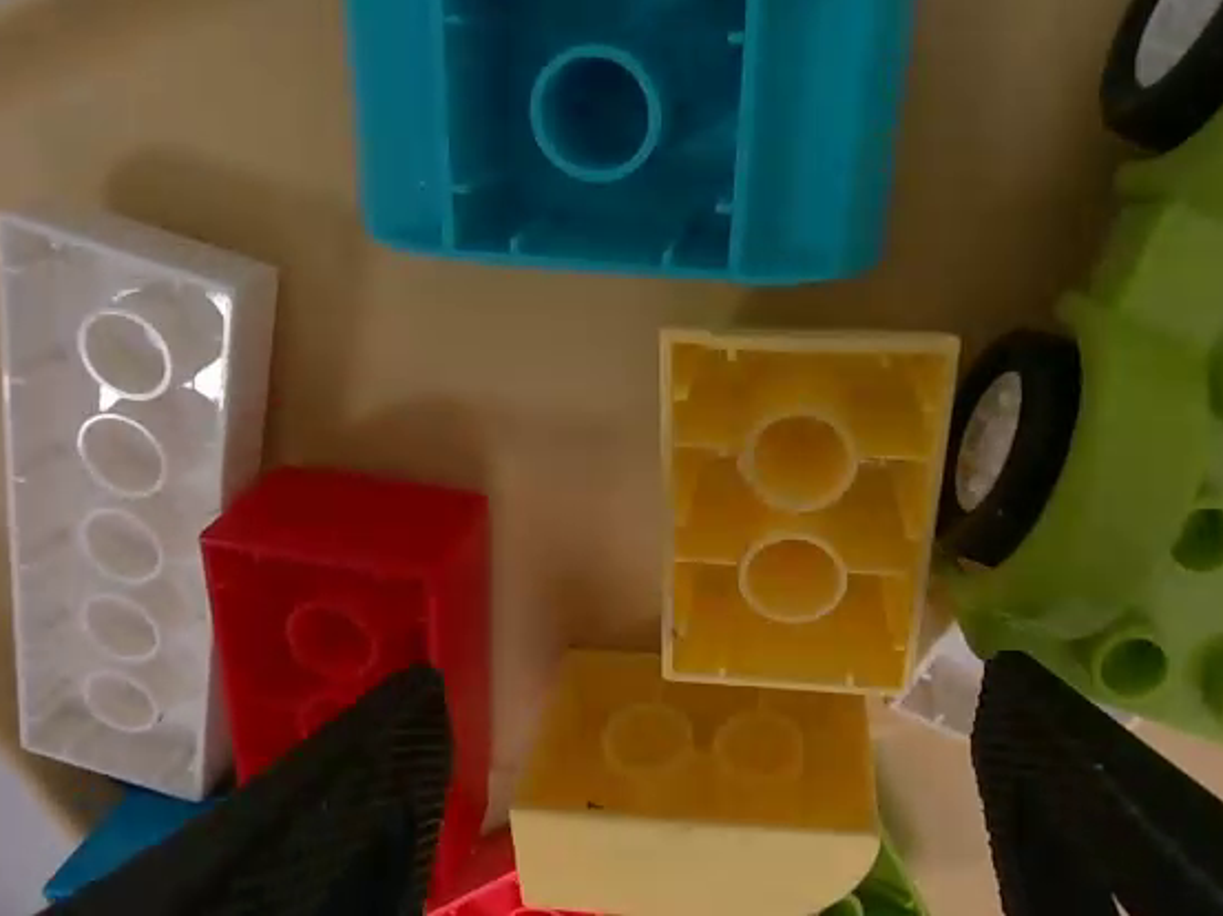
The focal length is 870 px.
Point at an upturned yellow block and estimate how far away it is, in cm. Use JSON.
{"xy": [792, 514], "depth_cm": 10.5}
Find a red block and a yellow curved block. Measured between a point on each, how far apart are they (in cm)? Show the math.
Red block: at (350, 618), depth ≈ 11.5 cm
Yellow curved block: at (697, 795), depth ≈ 11.7 cm
Difference in the image plane ≈ 5.3 cm
Depth difference = 11.7 − 11.5 = 0.2 cm
Distance = √(difference in the image plane² + depth difference²) = √(5.3² + 0.2²) = 5.3 cm
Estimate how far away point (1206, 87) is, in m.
0.081
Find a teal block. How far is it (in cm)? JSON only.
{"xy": [629, 102], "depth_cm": 9.2}
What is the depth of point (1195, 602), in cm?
9.4
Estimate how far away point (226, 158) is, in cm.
11.4
